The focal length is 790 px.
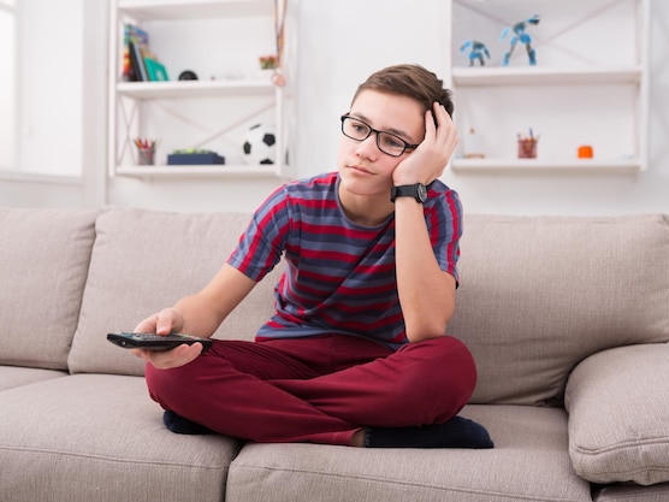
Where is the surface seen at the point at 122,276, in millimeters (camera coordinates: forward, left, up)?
(1834, 496, -59)

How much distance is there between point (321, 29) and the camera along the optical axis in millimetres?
3236

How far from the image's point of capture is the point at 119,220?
1.92m

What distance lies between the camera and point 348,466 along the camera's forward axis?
3.86 ft

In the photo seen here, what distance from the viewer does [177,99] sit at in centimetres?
341

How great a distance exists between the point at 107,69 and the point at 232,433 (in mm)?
2610

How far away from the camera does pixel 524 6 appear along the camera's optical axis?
2.99m

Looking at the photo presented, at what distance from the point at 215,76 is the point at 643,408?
2.57 meters

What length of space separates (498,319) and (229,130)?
6.61 ft

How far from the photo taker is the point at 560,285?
63.2 inches

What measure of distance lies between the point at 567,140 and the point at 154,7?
68.7 inches

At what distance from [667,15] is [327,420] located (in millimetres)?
2332

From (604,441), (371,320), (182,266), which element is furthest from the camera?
(182,266)

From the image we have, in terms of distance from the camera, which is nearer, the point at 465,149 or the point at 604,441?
the point at 604,441

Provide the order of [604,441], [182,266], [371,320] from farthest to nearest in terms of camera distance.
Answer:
1. [182,266]
2. [371,320]
3. [604,441]

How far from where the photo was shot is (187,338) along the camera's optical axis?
1214mm

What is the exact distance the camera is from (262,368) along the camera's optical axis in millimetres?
1398

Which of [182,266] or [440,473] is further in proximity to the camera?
[182,266]

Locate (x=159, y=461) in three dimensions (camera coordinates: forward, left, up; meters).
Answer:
(1.25, 0.28, -0.33)

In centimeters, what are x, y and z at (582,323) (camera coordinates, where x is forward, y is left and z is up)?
(158, -50, -14)

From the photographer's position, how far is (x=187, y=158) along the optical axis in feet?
10.6

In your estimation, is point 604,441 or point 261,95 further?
point 261,95

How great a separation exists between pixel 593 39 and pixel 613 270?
1663mm
